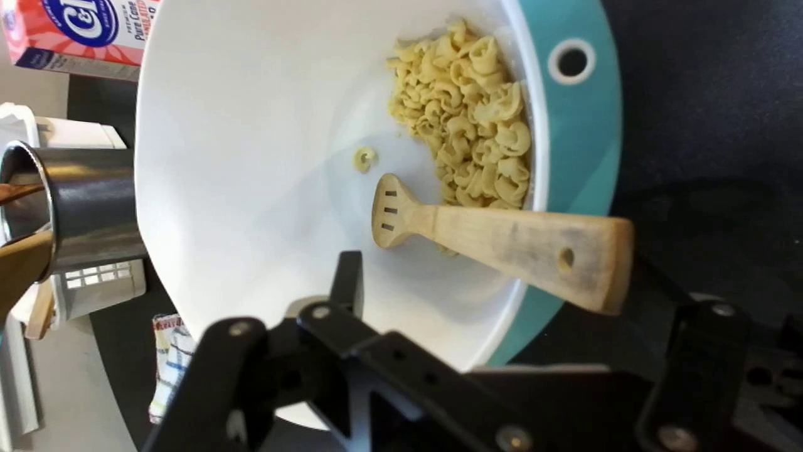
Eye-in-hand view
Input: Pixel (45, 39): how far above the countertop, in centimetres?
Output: Roughly 15.2 centimetres
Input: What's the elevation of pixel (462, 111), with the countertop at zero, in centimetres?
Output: Roughly 3.5 centimetres
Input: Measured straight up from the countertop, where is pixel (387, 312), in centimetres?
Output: Roughly 5.8 centimetres
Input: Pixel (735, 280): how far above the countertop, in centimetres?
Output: Roughly 0.0 centimetres
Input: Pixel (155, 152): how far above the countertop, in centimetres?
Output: Roughly 14.9 centimetres
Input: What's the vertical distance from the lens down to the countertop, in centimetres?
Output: Roughly 32.4 centimetres
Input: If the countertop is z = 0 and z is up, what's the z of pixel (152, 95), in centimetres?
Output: Roughly 15.4 centimetres
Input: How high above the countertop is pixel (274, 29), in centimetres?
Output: Roughly 10.0 centimetres
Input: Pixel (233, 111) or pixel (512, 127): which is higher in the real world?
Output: Pixel (233, 111)
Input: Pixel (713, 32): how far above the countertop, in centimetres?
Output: Roughly 0.0 centimetres
